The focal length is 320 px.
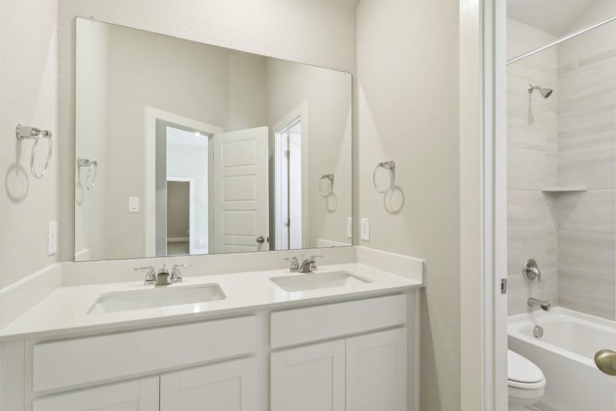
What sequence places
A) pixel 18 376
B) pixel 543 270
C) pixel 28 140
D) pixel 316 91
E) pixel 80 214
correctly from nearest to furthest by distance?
1. pixel 18 376
2. pixel 28 140
3. pixel 80 214
4. pixel 316 91
5. pixel 543 270

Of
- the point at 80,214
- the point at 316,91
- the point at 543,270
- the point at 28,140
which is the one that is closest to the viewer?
the point at 28,140

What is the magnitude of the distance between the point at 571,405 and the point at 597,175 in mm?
1478

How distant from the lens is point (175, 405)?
1.08m

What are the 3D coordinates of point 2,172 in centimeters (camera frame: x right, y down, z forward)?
(-92, -10, 96)

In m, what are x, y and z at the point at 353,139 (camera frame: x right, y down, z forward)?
(0.29, -0.42, 2.00)

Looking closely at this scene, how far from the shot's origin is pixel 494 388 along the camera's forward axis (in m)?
1.16

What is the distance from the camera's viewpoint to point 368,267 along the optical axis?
6.03ft

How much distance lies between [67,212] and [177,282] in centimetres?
57

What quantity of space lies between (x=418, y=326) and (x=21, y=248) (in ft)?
5.27

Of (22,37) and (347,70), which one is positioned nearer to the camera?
(22,37)

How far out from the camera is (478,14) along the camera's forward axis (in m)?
1.18

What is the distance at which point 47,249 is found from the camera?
128 centimetres

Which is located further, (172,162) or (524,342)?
(524,342)

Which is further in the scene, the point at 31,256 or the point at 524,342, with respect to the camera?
the point at 524,342

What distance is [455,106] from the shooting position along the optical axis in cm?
131

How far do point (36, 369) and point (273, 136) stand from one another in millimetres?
1394

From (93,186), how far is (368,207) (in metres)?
1.42

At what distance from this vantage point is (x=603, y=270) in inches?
82.5

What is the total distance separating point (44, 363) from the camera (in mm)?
941

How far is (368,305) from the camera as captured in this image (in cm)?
138

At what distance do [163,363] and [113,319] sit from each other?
217 millimetres

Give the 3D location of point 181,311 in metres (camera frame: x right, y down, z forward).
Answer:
(-0.44, 0.37, 1.11)
